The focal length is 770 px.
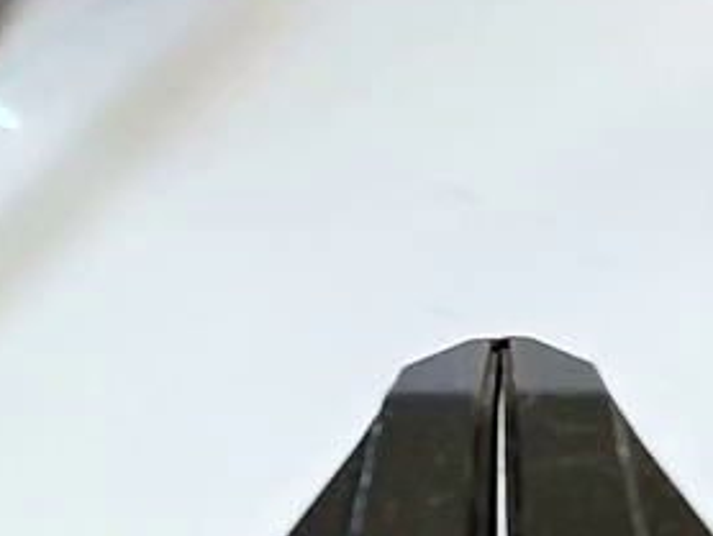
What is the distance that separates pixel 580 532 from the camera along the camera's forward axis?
58 millimetres

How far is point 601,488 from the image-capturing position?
0.061 metres

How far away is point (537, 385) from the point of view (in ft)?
0.244

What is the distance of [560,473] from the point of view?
6.4 cm

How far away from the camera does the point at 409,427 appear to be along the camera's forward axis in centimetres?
7.1
